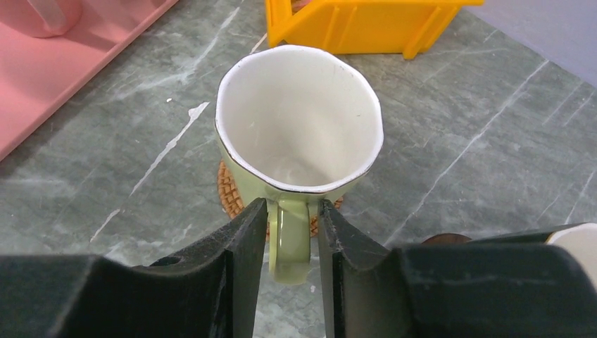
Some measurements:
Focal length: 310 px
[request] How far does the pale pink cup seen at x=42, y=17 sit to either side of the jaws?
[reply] 20.2 cm to the left.
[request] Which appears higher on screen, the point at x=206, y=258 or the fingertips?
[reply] The fingertips.
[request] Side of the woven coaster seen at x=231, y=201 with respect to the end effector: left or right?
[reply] Left.
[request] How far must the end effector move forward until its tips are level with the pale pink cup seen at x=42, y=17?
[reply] Approximately 16.2 cm.
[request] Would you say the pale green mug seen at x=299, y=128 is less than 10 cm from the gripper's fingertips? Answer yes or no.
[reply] Yes.
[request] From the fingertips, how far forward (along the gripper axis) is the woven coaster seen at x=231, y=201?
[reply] Approximately 5.5 cm.
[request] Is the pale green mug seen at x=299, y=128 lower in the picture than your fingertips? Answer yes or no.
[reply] No.
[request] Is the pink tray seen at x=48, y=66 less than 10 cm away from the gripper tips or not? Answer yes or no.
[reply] No.
